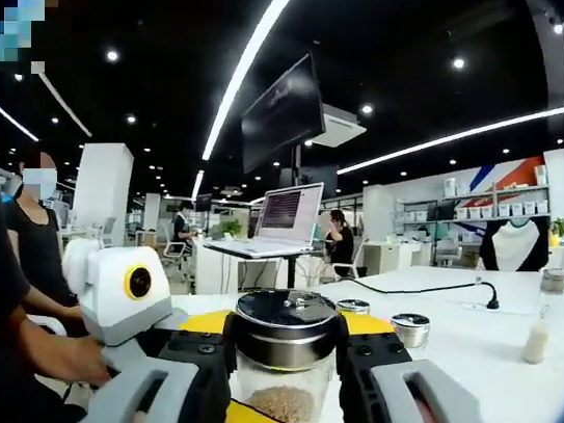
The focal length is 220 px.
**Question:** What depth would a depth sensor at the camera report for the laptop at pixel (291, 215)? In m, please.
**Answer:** 0.86m.

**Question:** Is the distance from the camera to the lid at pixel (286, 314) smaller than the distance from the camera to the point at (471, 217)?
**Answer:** Yes.

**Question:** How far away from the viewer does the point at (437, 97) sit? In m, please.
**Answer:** 2.33m.

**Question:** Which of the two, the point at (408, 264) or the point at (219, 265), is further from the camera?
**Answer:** The point at (408, 264).

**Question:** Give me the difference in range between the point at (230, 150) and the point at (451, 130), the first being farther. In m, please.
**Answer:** 1.90m.

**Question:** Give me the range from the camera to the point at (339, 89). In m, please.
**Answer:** 2.74m.

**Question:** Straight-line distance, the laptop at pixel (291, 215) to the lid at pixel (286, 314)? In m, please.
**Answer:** 0.76m.

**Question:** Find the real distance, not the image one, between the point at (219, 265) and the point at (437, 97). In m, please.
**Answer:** 3.66m.

